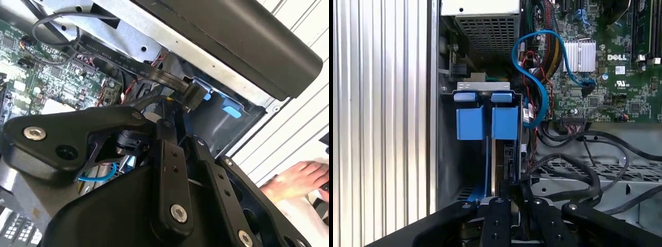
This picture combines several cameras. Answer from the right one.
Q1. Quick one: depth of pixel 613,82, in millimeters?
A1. That's 288 mm.

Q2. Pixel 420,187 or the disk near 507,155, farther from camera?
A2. Pixel 420,187, it's more distant.

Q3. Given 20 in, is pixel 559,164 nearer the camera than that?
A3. Yes

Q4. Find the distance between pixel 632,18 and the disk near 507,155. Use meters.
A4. ~0.28 m

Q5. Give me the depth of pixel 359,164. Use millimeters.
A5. Looks like 343 mm.

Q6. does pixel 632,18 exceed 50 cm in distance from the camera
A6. No

